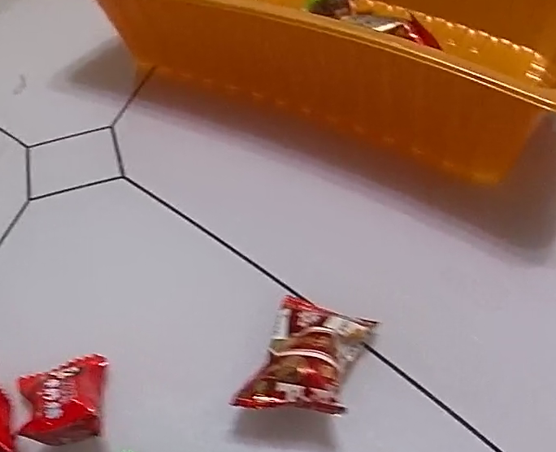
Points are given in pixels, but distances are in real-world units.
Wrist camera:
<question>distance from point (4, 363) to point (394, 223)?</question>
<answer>16.7 cm</answer>
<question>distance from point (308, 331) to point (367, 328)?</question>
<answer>2.3 cm</answer>
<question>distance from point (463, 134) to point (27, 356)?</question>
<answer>20.2 cm</answer>
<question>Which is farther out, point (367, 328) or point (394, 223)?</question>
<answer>point (394, 223)</answer>
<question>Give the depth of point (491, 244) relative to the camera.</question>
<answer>25.0 cm</answer>
